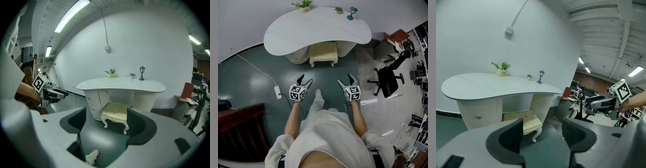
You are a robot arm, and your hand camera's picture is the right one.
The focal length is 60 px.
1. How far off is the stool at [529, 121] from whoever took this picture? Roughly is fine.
2ft
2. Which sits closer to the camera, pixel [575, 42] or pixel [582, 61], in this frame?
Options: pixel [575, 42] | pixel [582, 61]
pixel [575, 42]
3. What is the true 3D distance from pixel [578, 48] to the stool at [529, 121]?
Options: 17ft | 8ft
8ft
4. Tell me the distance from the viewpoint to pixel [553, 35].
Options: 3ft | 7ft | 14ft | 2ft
3ft
